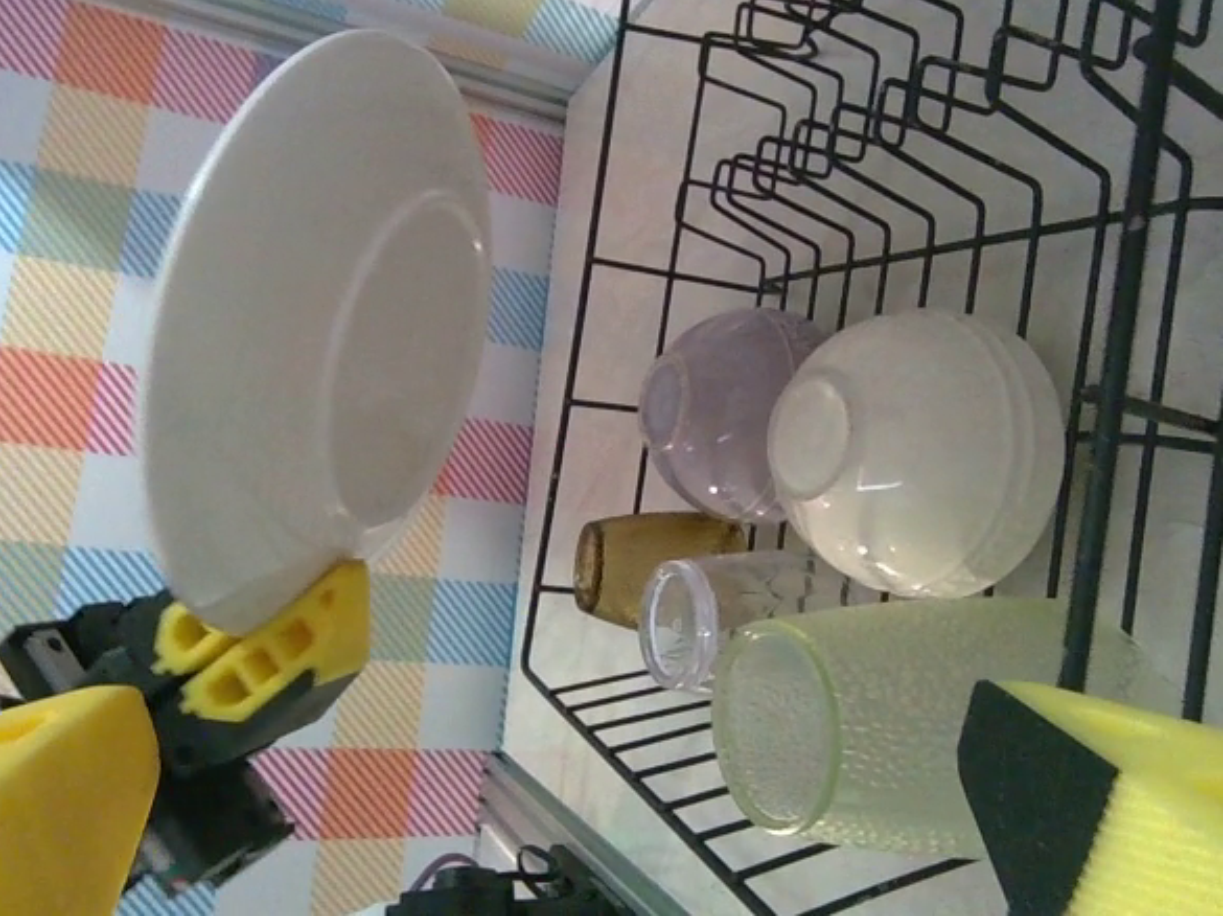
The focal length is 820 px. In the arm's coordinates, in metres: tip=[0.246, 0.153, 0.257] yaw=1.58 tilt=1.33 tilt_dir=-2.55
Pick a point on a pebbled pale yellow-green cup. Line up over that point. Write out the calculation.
Pebbled pale yellow-green cup: pixel (870, 720)
Spot straight below the gripper: right of the image
Error right in the image ≈ -0.080 m
Error up in the image ≈ 0.017 m
Image right, in the arm's axes = (cos(yaw), sin(yaw)) = (cos(1.58), sin(1.58)) = (-0.009, 1.000)
Image up, in the arm's axes = (-sin(yaw), cos(yaw)) = (-1.000, -0.009)
Move = error right × image right + error up × image up = -0.080 × (-0.009, 1.000) + 0.017 × (-1.000, -0.009) = (-0.016, -0.080) m
New position = tip + move = (0.246, 0.153) + (-0.016, -0.080) = (0.230, 0.073) m
Distance to move = √((-0.016)² + (-0.080)²) = 0.082 m
Lined up already (within 0.02 m)? 0.082 ≥ 0.02, so no
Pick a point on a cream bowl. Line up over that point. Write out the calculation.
Cream bowl: pixel (912, 446)
Spot straight below the gripper: right of the image
Error right in the image ≈ -0.090 m
Error up in the image ≈ 0.107 m
Image right, in the arm's axes = (cos(yaw), sin(yaw)) = (cos(1.58), sin(1.58)) = (-0.009, 1.000)
Image up, in the arm's axes = (-sin(yaw), cos(yaw)) = (-1.000, -0.009)
Move = error right × image right + error up × image up = -0.090 × (-0.009, 1.000) + 0.107 × (-1.000, -0.009) = (-0.106, -0.091) m
New position = tip + move = (0.246, 0.153) + (-0.106, -0.091) = (0.140, 0.062) m
Distance to move = √((-0.106)² + (-0.091)²) = 0.140 m
Lined up already (within 0.02 m)? 0.140 ≥ 0.02, so no
